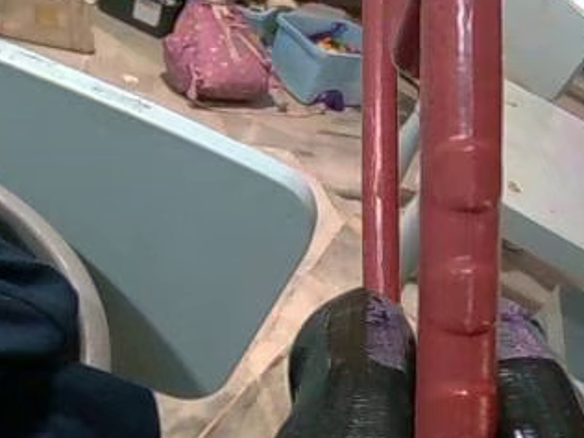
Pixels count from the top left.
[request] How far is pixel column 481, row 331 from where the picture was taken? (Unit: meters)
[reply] about 0.06 meters
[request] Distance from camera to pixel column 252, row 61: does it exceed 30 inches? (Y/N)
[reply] Y
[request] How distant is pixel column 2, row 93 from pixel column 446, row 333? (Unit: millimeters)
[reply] about 420 millimeters
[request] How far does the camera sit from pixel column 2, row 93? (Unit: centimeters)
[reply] about 44 centimeters
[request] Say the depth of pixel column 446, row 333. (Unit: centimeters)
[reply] about 6 centimeters
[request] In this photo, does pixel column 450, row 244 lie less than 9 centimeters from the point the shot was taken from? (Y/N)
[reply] Y
